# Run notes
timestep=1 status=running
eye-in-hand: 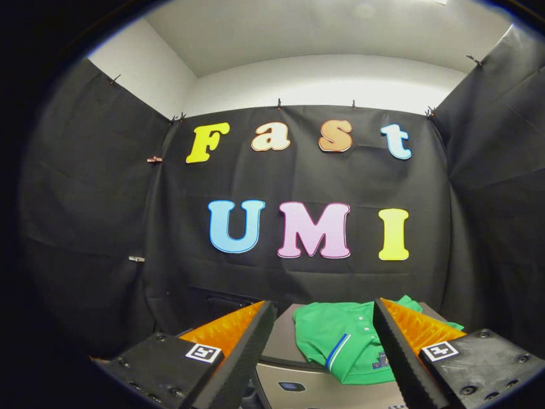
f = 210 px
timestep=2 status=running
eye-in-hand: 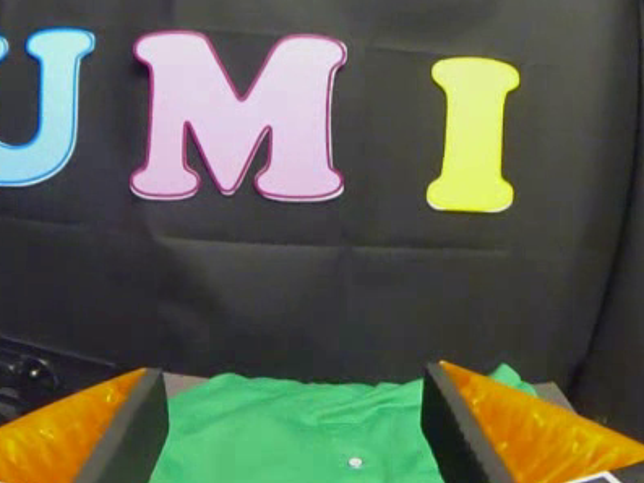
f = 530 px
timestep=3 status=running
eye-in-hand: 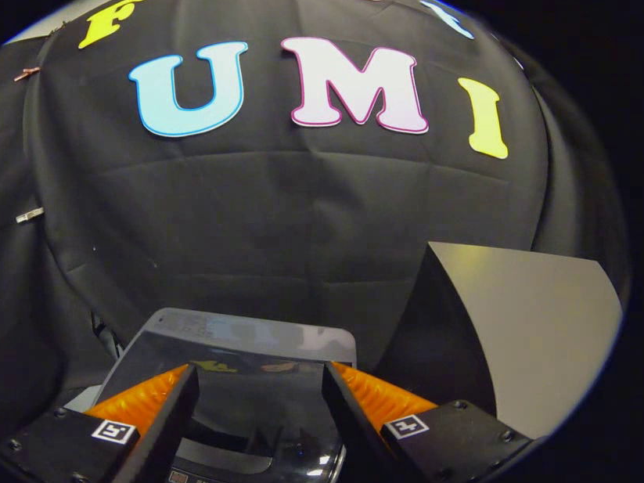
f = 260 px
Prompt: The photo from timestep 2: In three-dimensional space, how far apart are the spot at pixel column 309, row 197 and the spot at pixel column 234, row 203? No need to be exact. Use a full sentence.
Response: Taking depth into account, the spot at pixel column 309, row 197 and the spot at pixel column 234, row 203 are 125 millimeters apart.

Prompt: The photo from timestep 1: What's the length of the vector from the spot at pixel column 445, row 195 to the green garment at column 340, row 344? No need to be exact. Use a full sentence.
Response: Measured point to point, the spot at pixel column 445, row 195 and the green garment at column 340, row 344 are 1055 millimeters apart.

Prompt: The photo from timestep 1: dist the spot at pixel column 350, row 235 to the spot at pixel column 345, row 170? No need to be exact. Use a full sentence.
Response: The vector from the spot at pixel column 350, row 235 to the spot at pixel column 345, row 170 has a length of 400 millimeters.

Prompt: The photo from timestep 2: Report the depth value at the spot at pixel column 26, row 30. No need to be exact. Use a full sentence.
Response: The camera is separated from the spot at pixel column 26, row 30 by 778 millimeters.

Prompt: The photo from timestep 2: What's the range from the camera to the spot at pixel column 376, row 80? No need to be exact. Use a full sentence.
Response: The camera sees the spot at pixel column 376, row 80 at a depth of 847 millimeters.

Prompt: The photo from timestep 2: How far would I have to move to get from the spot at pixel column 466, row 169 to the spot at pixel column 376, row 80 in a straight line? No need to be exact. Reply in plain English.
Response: Straight-line distance, the spot at pixel column 466, row 169 to the spot at pixel column 376, row 80: 233 millimeters.

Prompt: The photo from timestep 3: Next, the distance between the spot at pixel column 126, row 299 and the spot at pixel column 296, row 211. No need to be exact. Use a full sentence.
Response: Taking depth into account, the spot at pixel column 126, row 299 and the spot at pixel column 296, row 211 are 764 millimeters apart.

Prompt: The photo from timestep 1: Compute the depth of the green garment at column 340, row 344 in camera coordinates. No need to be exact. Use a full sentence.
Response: From where the picture was taken, the green garment at column 340, row 344 is about 251 millimeters away.

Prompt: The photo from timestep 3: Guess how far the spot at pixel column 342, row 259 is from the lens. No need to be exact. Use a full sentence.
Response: Looking through the camera, the spot at pixel column 342, row 259 is about 724 millimeters away.

